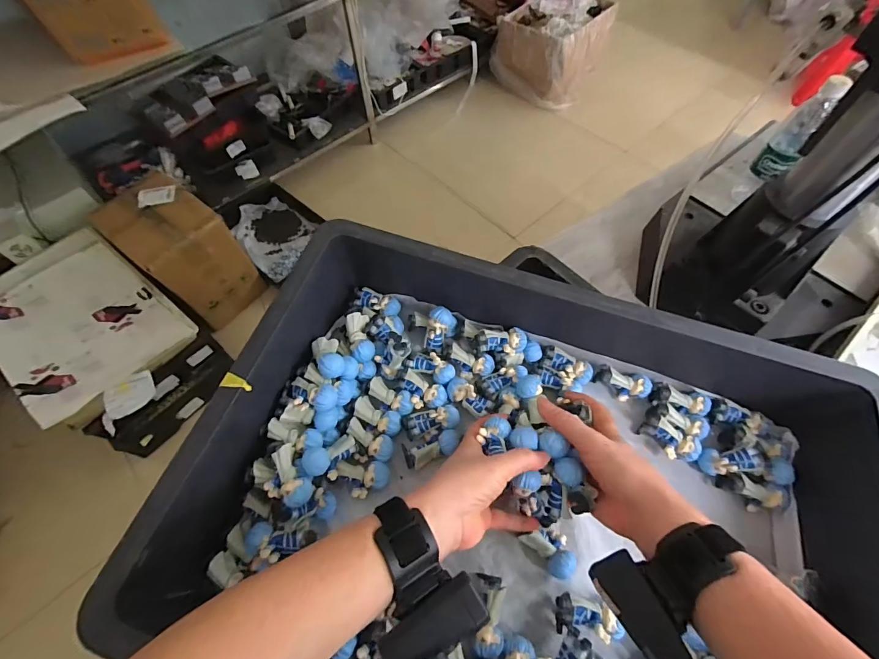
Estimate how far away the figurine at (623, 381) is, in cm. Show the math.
Edges: (594, 376), (651, 392)
Actual size ≈ 7.1 cm
Size in the image = sqrt((651 - 594)^2 + (392 - 376)^2) = 59 px
Focal length ≈ 400 px
Distance = focal length * actual size / size in the image = 400 * 7.1 / 59 = 48.1 cm
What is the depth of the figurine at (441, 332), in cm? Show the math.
Edges: (444, 307), (437, 352)
Actual size ≈ 5.5 cm
Size in the image = sqrt((444 - 437)^2 + (352 - 307)^2) = 46 px
Distance = focal length * actual size / size in the image = 400 * 5.5 / 46 = 47.8 cm
